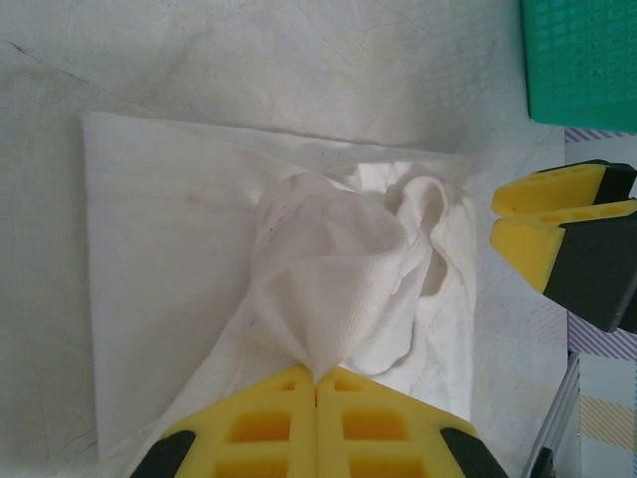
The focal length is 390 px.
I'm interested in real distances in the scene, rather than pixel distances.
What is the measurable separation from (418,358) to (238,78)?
0.165m

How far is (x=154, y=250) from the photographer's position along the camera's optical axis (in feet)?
0.407

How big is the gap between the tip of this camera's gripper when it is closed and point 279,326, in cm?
1.7

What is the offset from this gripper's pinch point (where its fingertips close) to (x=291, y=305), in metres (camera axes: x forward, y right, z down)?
(0.007, -0.006, -0.019)

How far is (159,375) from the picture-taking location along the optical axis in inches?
5.00

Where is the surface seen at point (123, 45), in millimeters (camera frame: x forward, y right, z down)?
(114, -56, -58)

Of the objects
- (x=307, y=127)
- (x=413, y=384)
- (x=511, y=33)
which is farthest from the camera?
(x=511, y=33)

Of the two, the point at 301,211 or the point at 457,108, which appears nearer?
the point at 301,211

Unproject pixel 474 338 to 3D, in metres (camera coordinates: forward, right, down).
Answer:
(0.317, 0.132, 0.080)

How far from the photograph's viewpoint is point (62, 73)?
10.4 centimetres

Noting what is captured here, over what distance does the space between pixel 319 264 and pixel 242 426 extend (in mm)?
45

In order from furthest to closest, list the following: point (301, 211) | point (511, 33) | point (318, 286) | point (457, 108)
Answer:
1. point (511, 33)
2. point (457, 108)
3. point (301, 211)
4. point (318, 286)

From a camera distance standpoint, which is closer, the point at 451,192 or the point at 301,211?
the point at 301,211

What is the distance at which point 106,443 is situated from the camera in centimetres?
11.6

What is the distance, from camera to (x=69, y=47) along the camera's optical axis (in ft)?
0.343

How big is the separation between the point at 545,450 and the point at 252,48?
595 mm

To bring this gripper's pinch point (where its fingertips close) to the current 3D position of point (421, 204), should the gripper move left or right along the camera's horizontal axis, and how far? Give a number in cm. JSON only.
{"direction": "right", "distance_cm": 5.8}

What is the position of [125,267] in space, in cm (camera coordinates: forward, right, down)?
(11.8, -5.7, 0.8)

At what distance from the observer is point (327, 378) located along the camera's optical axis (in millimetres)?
83

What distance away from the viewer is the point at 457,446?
0.059m

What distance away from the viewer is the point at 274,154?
0.158m

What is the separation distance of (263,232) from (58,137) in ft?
0.234

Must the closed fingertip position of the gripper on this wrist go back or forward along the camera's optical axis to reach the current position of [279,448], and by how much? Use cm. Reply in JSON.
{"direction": "back", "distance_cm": 3.3}

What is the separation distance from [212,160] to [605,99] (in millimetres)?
360

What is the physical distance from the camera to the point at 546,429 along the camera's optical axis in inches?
20.30

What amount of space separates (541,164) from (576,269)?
31.5 centimetres

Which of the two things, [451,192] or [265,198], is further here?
[451,192]
